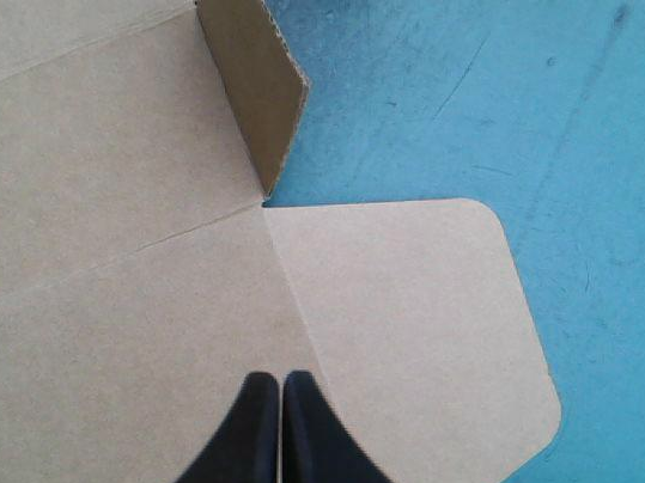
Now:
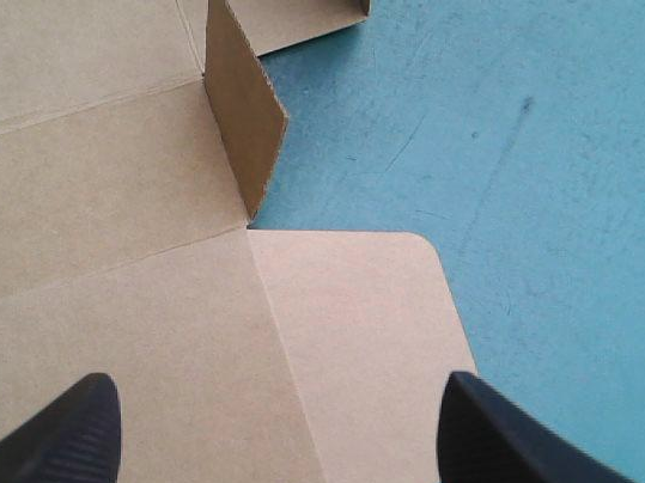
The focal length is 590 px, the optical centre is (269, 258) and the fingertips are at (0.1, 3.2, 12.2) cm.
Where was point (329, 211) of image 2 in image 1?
[364, 172]
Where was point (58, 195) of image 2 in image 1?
[30, 175]
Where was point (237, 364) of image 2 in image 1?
[260, 367]
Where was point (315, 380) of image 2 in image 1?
[352, 381]
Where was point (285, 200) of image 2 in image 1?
[308, 162]
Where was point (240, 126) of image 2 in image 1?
[245, 81]
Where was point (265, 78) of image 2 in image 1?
[273, 27]
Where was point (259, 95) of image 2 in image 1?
[267, 47]
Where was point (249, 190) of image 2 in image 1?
[263, 162]
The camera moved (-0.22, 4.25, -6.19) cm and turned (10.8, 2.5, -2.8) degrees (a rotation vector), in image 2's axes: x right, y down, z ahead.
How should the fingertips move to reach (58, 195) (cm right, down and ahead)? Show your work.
Same point in image 1: (30, 175)
Lens distortion: small
Corrected for the turn = (30, 175) rotated by (-10.8, -2.5, 2.8) degrees = (4, 274)
Parallax in y = 274 - 195 = 79 px
Pixels from centre = 274 - 258 = 16 px
Depth = (focal length * move down - pixels from centre * move ahead) / parallax = (590 * 4.25 - 16 * (-6.19)) / 79 = (2507.5 - (-99.04)) / 79 = 2606.54 / 79 = 33.0 cm
Right of the camera = (x - centre x) * depth / focal length = (58 - 269) * 33.0 / 590 = -11.8 cm
Down from the camera = (y - centre y) * depth / focal length = (195 - 258) * 33.0 / 590 = -3.5 cm
Offset = (right, down, depth) - fingertips = (-11.8, -3.5, 33.0) - (0.1, 3.2, 12.2) = (-11.9, -6.7, 20.8) cm
If I closed now, would that point be between the fingertips? no
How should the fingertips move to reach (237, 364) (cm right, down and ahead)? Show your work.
Same point in image 1: (260, 367)
Lens distortion: small
Corrected for the turn = (260, 367) rotated by (-10.8, -2.5, 2.8) degrees = (224, 487)
Parallax in y = 487 - 364 = 123 px
Pixels from centre = 487 - 258 = 229 px
Depth = (focal length * move down - pixels from centre * move ahead) / parallax = (590 * 4.25 - 229 * (-6.19)) / 123 = (2507.5 - (-1417.51)) / 123 = 3925.01 / 123 = 31.9 cm
Right of the camera = (x - centre x) * depth / focal length = (237 - 269) * 31.9 / 590 = -1.7 cm
Down from the camera = (y - centre y) * depth / focal length = (364 - 258) * 31.9 / 590 = 5.7 cm
Offset = (right, down, depth) - fingertips = (-1.7, 5.7, 31.9) - (0.1, 3.2, 12.2) = (-1.8, 2.5, 19.7) cm
If I closed now, would that point be between the fingertips? no
